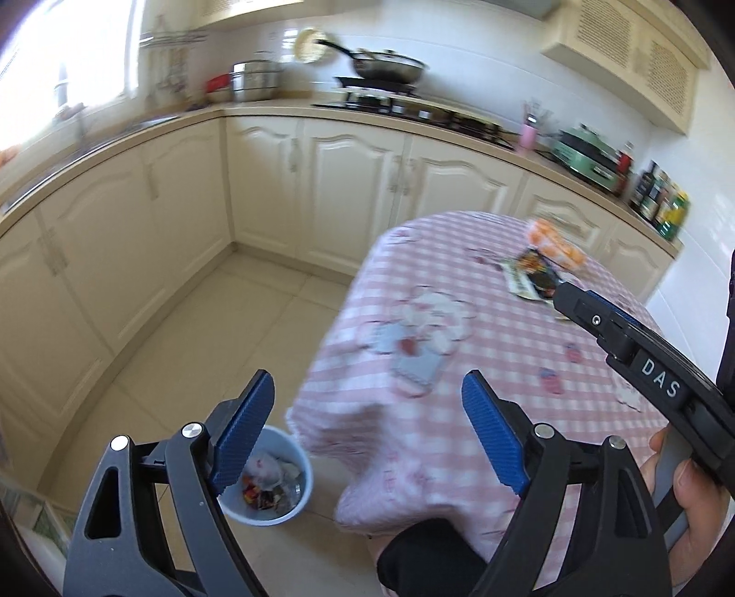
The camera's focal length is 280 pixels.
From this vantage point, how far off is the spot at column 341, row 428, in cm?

30.1 centimeters

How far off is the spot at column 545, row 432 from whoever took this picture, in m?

0.068 meters

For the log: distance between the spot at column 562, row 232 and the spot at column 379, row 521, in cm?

103.6 centimeters

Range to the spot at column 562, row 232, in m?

0.835 meters

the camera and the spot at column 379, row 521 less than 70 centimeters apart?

Yes

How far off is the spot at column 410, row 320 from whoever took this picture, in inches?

10.6 inches

